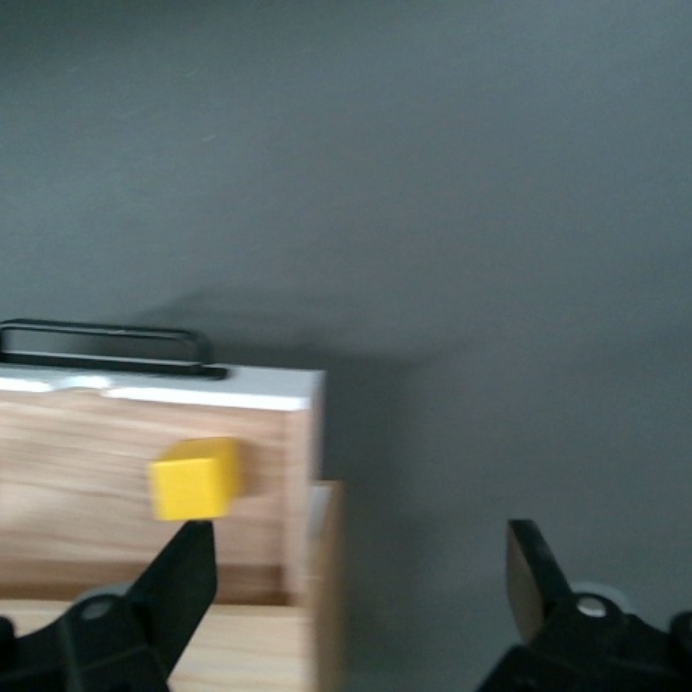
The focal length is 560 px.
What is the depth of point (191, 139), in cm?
51.2
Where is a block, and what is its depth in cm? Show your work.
Location: (195, 477)
Opposite edges: (149, 482), (244, 476)
Span in the image = sqrt((244 - 149)^2 + (482 - 476)^2) = 95 px
Actual span: about 7.8 cm
Distance = focal length * actual span / span in the image = 560 * 7.8 / 95 = 46.0 cm
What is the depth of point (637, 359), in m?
0.563
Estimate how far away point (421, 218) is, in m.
0.529
